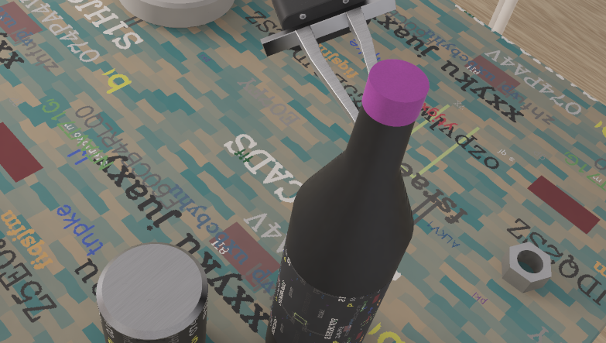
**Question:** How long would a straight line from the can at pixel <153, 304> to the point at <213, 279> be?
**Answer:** Roughly 143 mm.

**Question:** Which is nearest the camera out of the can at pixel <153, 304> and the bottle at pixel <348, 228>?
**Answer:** The bottle.

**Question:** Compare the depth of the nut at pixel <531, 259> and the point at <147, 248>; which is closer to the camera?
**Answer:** The point at <147, 248>.

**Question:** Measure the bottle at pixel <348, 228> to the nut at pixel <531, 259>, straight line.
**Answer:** Roughly 318 mm.

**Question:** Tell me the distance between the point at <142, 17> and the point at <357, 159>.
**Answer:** Roughly 495 mm.

